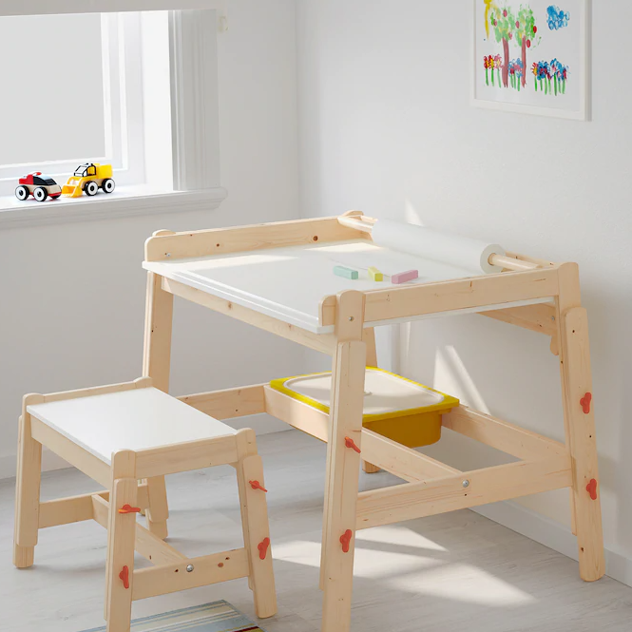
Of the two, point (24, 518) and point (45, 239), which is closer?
point (24, 518)

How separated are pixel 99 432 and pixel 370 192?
1.79 m

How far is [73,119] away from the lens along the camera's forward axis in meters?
5.79

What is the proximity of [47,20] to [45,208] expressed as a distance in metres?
0.63

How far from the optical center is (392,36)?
5144 mm

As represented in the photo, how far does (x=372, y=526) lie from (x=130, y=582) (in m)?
0.51

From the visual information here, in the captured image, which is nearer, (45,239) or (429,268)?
(429,268)

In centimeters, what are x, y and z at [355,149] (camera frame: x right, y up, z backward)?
(12, 48, -554)

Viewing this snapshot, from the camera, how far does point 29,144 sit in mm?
5717

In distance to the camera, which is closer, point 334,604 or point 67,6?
point 334,604

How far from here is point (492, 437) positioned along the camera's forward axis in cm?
449

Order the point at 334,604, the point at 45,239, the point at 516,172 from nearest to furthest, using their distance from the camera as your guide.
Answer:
the point at 334,604 < the point at 516,172 < the point at 45,239

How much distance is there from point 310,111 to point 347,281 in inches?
69.0

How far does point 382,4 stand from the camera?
5.18 meters

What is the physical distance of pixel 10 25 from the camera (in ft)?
18.2

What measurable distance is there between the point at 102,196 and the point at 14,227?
365mm

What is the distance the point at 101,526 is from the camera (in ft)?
16.0

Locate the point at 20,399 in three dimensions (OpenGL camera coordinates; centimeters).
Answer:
(-86, -24, -554)

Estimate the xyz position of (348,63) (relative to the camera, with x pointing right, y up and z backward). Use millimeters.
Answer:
(94, 733, -5515)

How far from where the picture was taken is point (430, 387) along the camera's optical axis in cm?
529

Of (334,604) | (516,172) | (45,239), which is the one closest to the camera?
(334,604)

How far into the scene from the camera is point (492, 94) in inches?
180

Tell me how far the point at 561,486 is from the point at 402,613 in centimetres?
46
